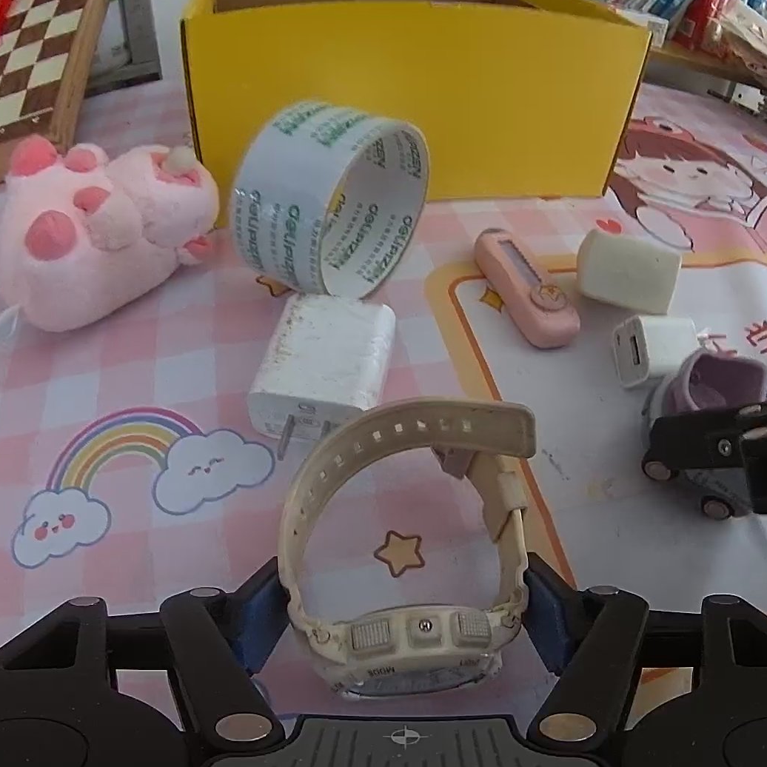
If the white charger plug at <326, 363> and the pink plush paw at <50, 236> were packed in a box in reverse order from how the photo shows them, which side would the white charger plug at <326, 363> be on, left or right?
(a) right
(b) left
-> b
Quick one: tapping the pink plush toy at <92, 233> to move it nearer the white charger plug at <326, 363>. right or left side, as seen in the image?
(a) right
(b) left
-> b
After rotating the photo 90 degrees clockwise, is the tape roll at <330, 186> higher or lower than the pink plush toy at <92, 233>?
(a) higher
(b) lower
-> b
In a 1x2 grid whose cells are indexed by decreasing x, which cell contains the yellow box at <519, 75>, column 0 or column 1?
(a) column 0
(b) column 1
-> a
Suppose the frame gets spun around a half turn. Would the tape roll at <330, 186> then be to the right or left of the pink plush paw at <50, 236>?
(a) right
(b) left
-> b
